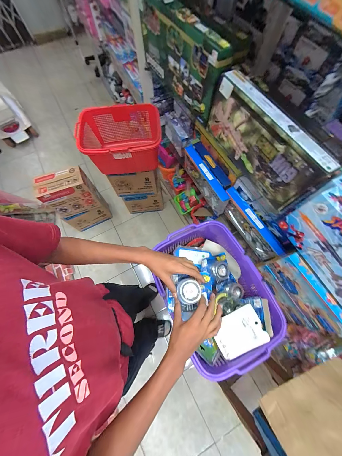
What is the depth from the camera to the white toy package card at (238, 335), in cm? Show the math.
Edges: (216, 344), (260, 321)
Physical size across the line of sight: about 14.1 cm
Size in the image = sqrt((260 - 216)^2 + (344 - 321)^2) = 50 px
Focal length: about 170 px
Distance from the camera = focal length * physical size / size in the image = 170 * 14.1 / 50 = 47.9 cm
